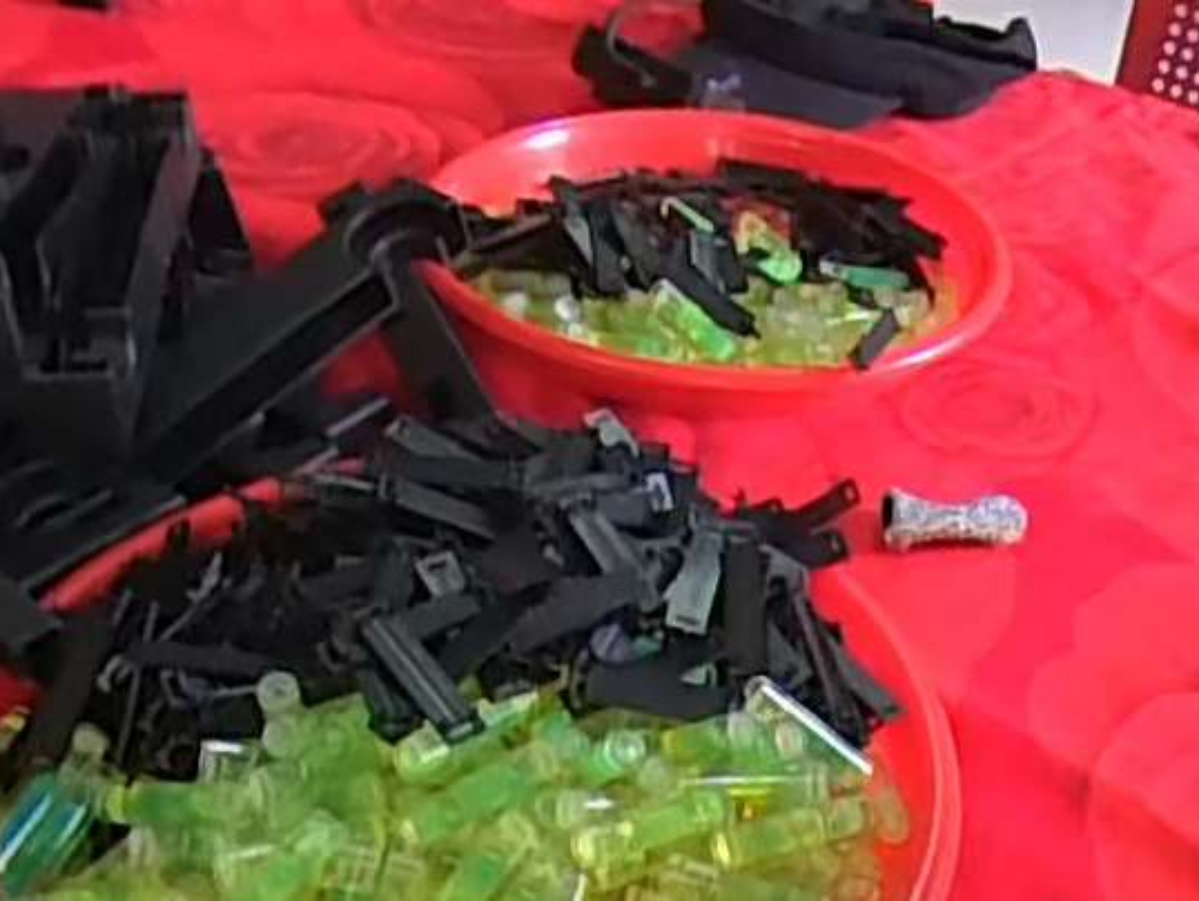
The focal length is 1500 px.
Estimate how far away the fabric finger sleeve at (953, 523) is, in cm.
52.0
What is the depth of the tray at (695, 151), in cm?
64.8
